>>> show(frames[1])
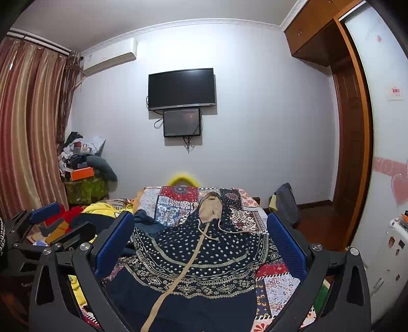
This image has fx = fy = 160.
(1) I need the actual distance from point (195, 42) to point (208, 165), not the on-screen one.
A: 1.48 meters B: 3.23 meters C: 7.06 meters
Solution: A
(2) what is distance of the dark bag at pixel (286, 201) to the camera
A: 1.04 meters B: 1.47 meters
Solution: B
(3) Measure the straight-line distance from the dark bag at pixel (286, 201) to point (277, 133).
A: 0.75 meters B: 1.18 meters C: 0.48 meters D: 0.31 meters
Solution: A
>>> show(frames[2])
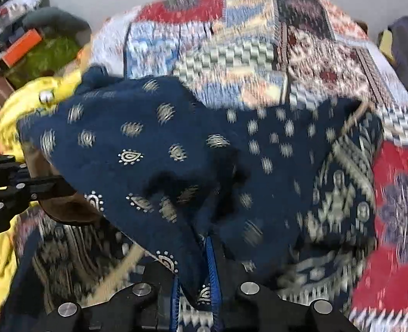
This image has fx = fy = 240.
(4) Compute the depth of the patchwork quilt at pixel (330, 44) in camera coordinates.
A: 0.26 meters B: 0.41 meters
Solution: B
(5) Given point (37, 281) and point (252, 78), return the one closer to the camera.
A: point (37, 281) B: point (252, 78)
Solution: A
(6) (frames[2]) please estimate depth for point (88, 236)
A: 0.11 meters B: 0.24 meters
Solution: B
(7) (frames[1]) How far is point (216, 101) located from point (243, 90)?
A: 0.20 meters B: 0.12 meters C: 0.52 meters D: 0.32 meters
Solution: D
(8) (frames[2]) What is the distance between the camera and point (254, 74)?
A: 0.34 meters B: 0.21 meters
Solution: A
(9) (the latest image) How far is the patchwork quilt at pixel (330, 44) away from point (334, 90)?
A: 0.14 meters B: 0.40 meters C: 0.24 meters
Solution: A
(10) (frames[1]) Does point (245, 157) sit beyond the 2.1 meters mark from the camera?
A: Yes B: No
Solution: B
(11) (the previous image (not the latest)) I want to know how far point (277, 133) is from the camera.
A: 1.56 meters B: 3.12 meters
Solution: A
